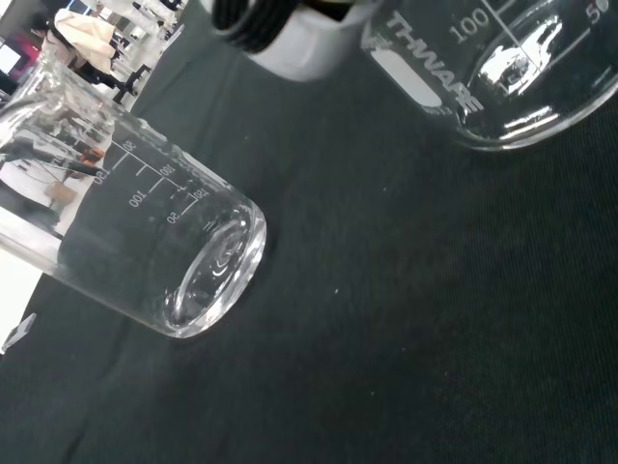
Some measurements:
What's the distance to point x=502, y=343 from the camera position?
Answer: From the viewpoint of this photo, point x=502, y=343 is 11.9 centimeters away.
How far is point x=311, y=447 from where the picture was taken?
Answer: The depth at point x=311, y=447 is 14.4 centimeters.
Which is farther out, point x=405, y=243 or point x=172, y=80?
Answer: Comparing how far point x=405, y=243 and point x=172, y=80 are from the camera, the farther is point x=172, y=80.
How big is the depth gap between point x=248, y=96 and point x=340, y=280?
Answer: The depth of point x=248, y=96 minus the depth of point x=340, y=280 comes out to 18.0 centimeters.
Say whether point x=581, y=150 is located less than 18 centimeters from the camera that shot this.
Answer: yes
